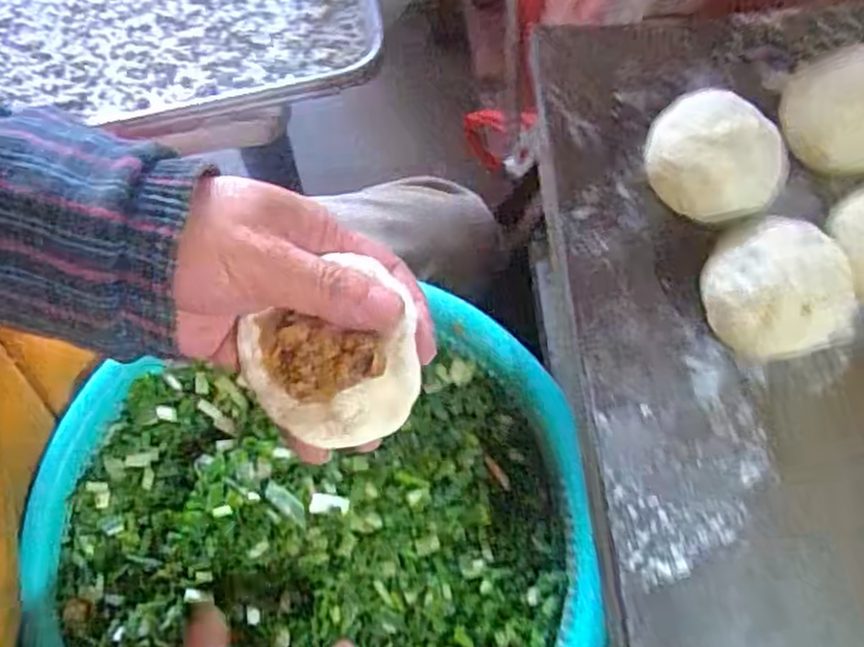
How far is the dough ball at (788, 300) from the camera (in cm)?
30.6
